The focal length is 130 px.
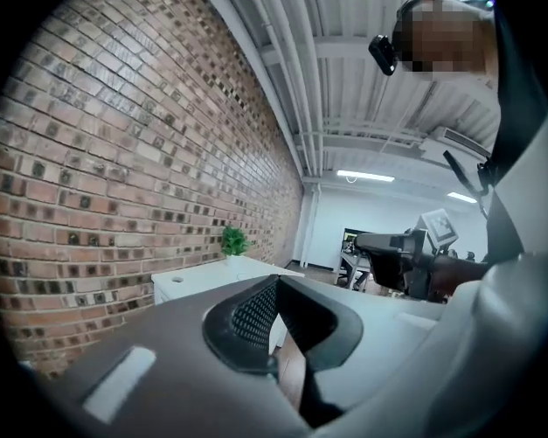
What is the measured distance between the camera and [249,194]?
1.175 m

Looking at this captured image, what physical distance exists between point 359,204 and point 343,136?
2.444 metres

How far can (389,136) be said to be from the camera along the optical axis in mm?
1359

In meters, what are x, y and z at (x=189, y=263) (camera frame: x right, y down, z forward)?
(-0.491, 0.263, 0.678)

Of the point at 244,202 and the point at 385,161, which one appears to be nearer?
the point at 244,202

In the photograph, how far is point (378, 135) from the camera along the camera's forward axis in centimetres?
158.5

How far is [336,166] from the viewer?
3285 millimetres

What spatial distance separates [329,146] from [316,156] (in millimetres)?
421

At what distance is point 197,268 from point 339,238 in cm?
369.9

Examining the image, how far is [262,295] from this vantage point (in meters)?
0.085

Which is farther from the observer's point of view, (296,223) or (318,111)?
(296,223)

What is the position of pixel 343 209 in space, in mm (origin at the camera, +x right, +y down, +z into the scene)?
(2017, -269, 3589)

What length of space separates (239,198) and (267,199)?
558mm

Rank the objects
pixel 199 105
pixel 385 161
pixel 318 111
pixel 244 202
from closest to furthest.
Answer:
pixel 199 105
pixel 244 202
pixel 318 111
pixel 385 161

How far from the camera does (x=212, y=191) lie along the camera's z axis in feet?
2.525

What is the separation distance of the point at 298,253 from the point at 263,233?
8.192ft

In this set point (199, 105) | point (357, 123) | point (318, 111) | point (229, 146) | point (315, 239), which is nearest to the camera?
point (199, 105)

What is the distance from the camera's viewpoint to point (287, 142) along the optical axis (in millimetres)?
1882

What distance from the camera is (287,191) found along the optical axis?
7.616 feet

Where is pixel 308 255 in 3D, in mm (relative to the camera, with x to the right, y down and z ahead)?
(987, 1076, 3721)

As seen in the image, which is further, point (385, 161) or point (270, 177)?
point (385, 161)

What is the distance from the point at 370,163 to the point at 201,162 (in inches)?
140.11

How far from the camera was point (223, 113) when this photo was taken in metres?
0.672
